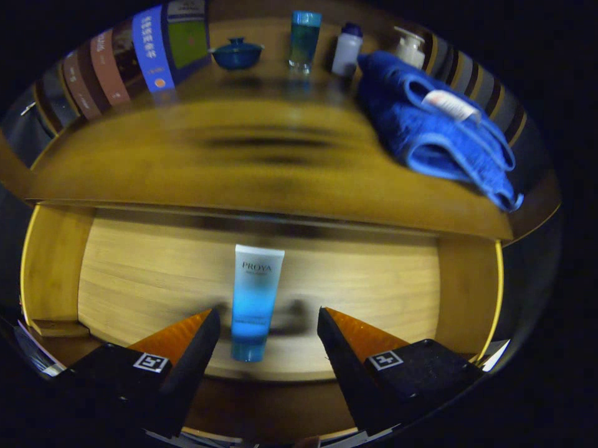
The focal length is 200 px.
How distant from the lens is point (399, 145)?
5.08 inches

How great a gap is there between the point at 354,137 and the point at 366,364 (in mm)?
166

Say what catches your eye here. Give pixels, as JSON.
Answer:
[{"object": "teal glass", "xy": [304, 38]}, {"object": "blue lidded bowl", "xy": [237, 53]}, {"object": "wooden drawer", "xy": [53, 267]}, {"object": "blue-and-white tube", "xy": [253, 302]}, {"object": "folded blue towel", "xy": [439, 137]}, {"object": "white bottle", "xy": [347, 48]}]

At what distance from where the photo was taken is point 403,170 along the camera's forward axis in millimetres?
136

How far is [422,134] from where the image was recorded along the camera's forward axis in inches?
4.50

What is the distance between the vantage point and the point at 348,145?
13.8cm

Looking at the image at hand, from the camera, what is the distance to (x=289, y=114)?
5.82 inches

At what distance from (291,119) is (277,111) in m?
0.018

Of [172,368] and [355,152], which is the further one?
[355,152]

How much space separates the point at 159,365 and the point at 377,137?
0.216m

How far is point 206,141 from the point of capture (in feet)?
0.406

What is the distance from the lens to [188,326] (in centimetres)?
9.3

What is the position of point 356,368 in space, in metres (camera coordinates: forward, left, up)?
(0.064, -0.028, -0.070)

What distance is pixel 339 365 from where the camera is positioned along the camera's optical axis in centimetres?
8.1

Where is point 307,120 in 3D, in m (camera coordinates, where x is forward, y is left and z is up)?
(0.147, -0.010, 0.097)

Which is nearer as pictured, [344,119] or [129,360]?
[129,360]

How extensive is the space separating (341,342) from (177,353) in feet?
0.272

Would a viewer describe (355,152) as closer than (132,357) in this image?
No
